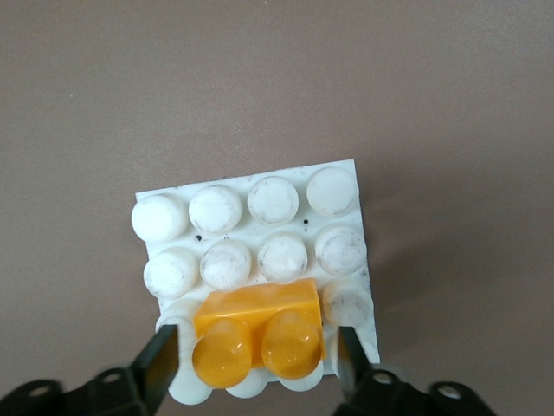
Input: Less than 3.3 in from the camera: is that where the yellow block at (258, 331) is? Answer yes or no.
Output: no
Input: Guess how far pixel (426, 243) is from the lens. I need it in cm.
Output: 19.8
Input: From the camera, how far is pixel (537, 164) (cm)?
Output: 19.0
